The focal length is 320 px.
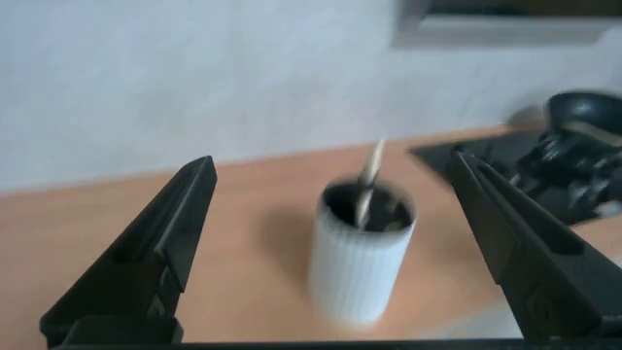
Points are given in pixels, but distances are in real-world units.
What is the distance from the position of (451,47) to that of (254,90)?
0.590 meters

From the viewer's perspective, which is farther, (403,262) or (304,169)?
(304,169)

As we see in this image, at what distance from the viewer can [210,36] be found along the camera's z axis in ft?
2.201

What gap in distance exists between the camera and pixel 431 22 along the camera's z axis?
2.401 ft

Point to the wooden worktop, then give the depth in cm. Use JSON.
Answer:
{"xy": [247, 210], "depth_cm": 70.8}

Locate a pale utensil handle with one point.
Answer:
[370,167]

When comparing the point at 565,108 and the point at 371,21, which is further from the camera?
the point at 565,108

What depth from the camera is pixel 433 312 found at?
54.8cm

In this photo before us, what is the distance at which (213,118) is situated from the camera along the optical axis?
0.788m

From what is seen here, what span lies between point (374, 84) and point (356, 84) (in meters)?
0.062

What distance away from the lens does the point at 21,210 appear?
0.647m

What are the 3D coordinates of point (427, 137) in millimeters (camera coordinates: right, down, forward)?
(406, -137, 1061)

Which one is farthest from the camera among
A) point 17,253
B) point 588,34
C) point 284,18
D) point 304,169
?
point 588,34

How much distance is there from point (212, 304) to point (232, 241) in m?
0.139

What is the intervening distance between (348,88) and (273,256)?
512 millimetres

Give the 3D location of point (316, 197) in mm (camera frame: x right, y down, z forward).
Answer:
(23, 47, 764)

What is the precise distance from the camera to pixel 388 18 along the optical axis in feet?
2.598

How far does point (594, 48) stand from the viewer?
1.123m

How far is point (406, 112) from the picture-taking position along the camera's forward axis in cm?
101.3
